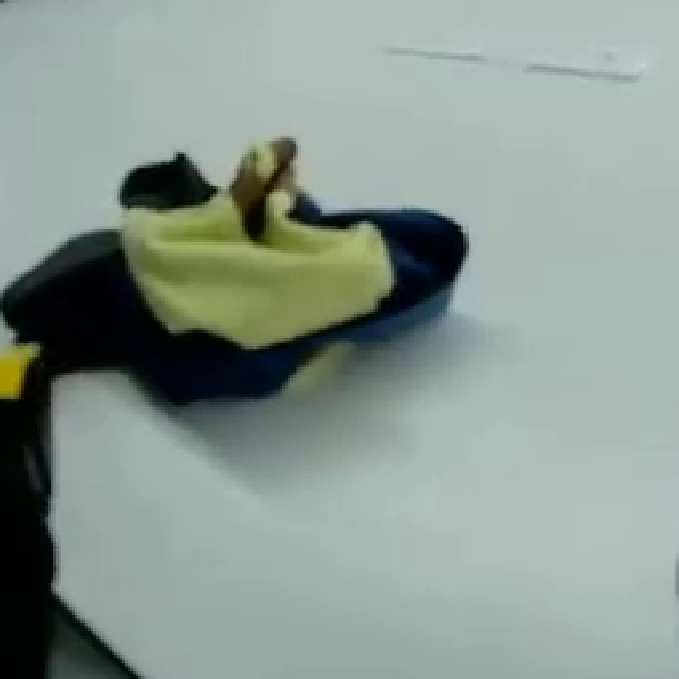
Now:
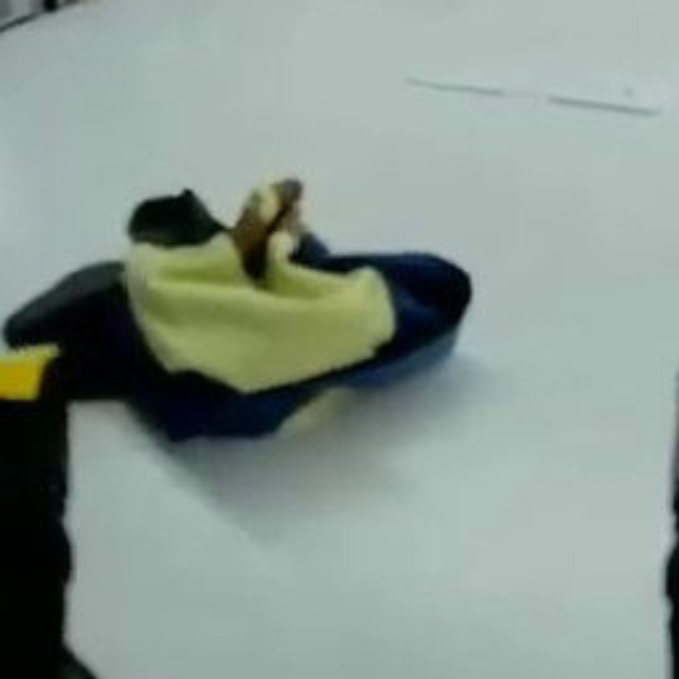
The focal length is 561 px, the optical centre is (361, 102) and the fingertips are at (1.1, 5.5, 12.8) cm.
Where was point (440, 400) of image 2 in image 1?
[438, 356]
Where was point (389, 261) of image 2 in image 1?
[387, 218]
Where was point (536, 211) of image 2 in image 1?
[522, 173]
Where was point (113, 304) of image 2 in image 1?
[112, 270]
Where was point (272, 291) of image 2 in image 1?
[273, 247]
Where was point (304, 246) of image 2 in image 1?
[300, 205]
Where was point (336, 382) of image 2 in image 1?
[339, 337]
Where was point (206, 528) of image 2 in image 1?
[212, 490]
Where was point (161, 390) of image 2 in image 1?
[162, 354]
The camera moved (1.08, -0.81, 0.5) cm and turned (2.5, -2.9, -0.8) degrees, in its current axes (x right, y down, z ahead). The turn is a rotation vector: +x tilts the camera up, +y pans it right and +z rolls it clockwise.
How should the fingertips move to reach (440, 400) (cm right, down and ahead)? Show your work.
Match in image 1: (438, 356)
Lens distortion: too large to triangulate
Estimated depth ≈ 23.3 cm
Right of the camera ≈ 3.7 cm
Down from the camera ≈ 13.9 cm
Offset = (right, down, depth) − fingertips = (3.7, 13.9, 23.3) − (1.1, 5.5, 12.8) = (2.6, 8.4, 10.5) cm
Would closing now pinch that exact spot? no
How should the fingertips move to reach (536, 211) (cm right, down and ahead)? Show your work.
Match in image 1: (522, 173)
Lens distortion: too large to triangulate
Estimated depth ≈ 37.2 cm
Right of the camera ≈ 12.2 cm
Down from the camera ≈ 7.6 cm
Offset = (right, down, depth) − fingertips = (12.2, 7.6, 37.2) − (1.1, 5.5, 12.8) = (11.1, 2.1, 24.4) cm
Would closing now pinch that exact spot? no
